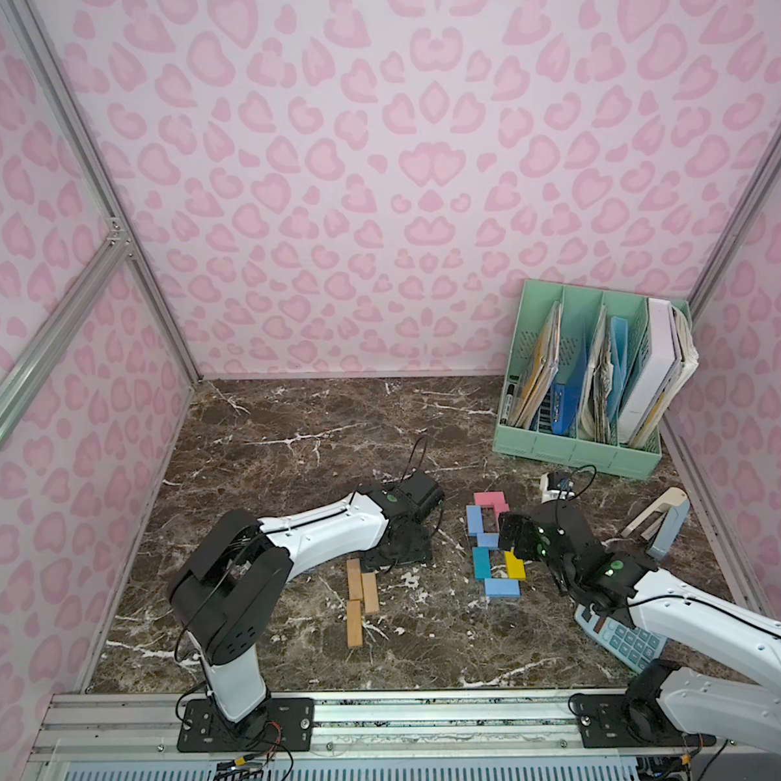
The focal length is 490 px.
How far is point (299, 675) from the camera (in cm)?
80.2
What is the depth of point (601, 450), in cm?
101.0
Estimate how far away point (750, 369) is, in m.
0.966
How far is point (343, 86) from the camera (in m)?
0.806
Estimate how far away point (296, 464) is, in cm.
107.3
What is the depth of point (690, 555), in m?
0.928
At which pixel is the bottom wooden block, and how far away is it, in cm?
(355, 617), 85.2 cm
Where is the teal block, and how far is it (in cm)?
(481, 556), 92.0 cm
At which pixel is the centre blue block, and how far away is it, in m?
(494, 587), 0.880 m
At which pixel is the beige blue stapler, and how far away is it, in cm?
(662, 532), 92.3 cm
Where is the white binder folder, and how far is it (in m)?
(658, 362), 0.898 m
